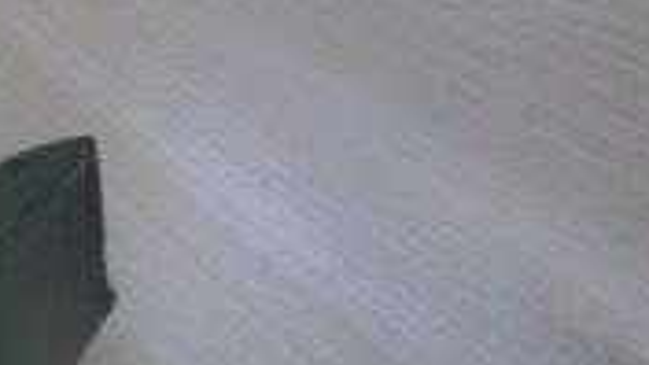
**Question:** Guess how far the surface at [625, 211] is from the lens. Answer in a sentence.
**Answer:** The surface at [625, 211] appears at a camera distance of 0.147 m.

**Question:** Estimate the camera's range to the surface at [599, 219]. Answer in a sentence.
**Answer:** The depth of the surface at [599, 219] is 0.147 m.

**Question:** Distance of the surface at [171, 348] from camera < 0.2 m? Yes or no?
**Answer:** yes

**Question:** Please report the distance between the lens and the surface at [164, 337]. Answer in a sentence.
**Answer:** The photo places the surface at [164, 337] at a depth of 0.154 m.

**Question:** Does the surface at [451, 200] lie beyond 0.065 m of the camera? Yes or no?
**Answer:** yes

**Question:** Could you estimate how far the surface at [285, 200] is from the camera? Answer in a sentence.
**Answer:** The surface at [285, 200] appears at a camera distance of 0.164 m.

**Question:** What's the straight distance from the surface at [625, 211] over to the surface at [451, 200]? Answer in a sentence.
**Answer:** A string stretched from the surface at [625, 211] to the surface at [451, 200] would measure 0.032 m.

